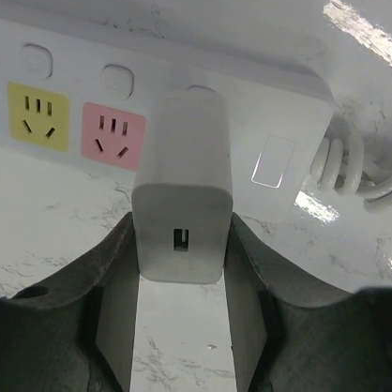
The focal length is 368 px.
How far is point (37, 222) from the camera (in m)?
0.28
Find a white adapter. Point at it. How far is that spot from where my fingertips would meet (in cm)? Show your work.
Where the fingertips would meet: pixel (182, 219), depth ≈ 14.9 cm
White adapter: pixel (184, 158), depth ≈ 11.8 cm
Ahead = object depth − fingertip depth = 11.8 − 14.9 = -3.1 cm
Right of the fingertips ≈ 0.1 cm
Down from the fingertips ≈ -2.4 cm
Distance = √(ahead² + right² + down²) = √((-3.1)² + 0.1² + (-2.4)²) = 3.9 cm
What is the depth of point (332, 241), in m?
0.24
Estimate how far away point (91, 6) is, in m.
0.19
